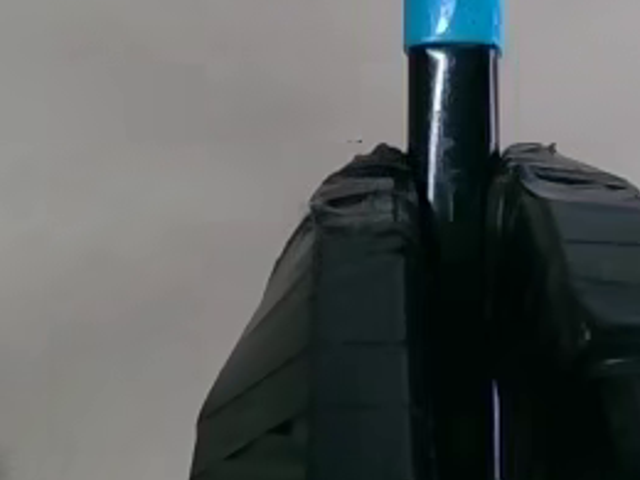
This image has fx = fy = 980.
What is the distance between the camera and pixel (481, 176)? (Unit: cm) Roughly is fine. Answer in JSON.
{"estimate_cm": 10}
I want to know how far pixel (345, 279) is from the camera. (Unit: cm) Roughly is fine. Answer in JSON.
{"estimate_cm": 7}
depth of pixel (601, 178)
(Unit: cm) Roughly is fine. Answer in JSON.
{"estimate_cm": 9}
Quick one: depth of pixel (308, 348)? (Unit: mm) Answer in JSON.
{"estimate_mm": 66}
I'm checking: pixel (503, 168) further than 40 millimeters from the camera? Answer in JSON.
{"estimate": true}
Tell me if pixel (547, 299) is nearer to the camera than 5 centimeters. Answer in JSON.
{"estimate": false}
